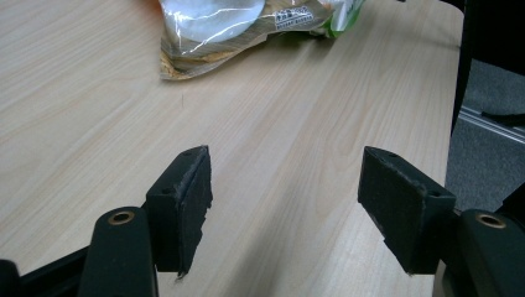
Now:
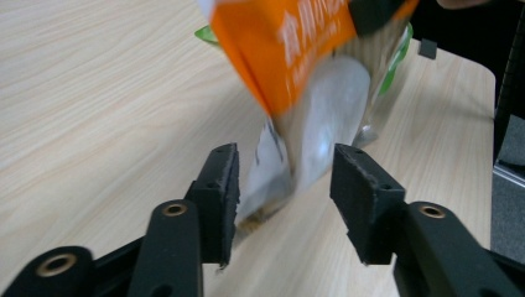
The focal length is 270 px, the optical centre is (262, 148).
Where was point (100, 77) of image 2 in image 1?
[68, 36]
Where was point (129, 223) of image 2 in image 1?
[109, 162]
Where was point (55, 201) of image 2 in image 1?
[36, 148]
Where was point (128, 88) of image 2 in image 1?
[97, 45]
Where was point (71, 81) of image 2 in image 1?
[38, 41]
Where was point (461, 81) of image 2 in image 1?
[430, 19]
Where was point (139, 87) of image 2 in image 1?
[108, 43]
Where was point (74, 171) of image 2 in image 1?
[52, 122]
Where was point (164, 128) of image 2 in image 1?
[136, 78]
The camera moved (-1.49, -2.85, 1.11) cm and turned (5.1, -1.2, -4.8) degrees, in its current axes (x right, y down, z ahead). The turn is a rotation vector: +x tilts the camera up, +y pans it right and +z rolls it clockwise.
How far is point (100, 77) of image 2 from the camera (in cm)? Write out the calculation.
Same point in image 1: (68, 36)
Lens distortion: small
With the camera's turn undone = (68, 36) rotated by (-5.1, 1.2, 4.8) degrees = (91, 50)
Parallax in y = 50 − 77 = -27 px
Pixels from centre = 50 − 148 = -98 px
Depth = (focal length × move down − pixels from centre × move ahead) / parallax = (270 × (-2.85) − (-98) × 1.11) / (-27) = (-769.5 − (-108.78)) / (-27) = -660.72 / (-27) = 24.5 cm
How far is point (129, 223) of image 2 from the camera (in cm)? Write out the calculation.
Same point in image 1: (109, 162)
Lens distortion: small
With the camera's turn undone = (109, 162) rotated by (-5.1, 1.2, 4.8) degrees = (114, 173)
Parallax in y = 173 − 223 = -50 px
Pixels from centre = 173 − 148 = 25 px
Depth = (focal length × move down − pixels from centre × move ahead) / parallax = (270 × (-2.85) − 25 × 1.11) / (-50) = (-769.5 − 27.75) / (-50) = -797.25 / (-50) = 15.9 cm
